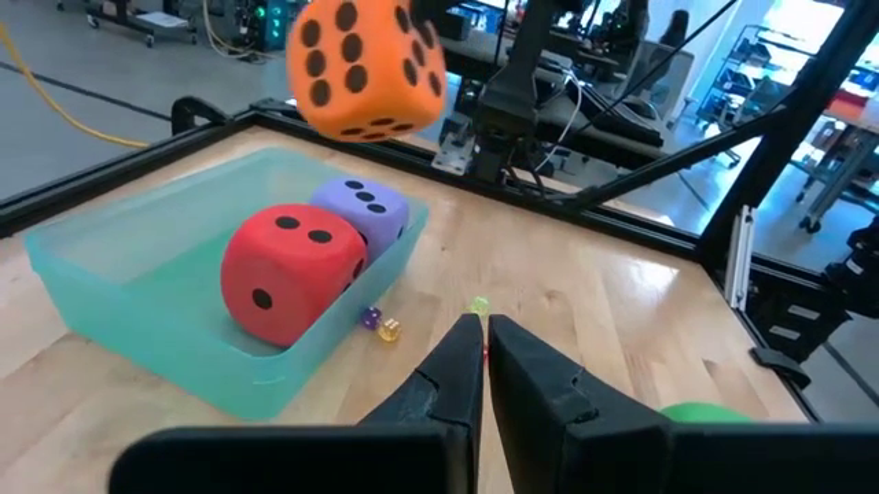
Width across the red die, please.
10.4 centimeters

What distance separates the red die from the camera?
29.5 centimeters

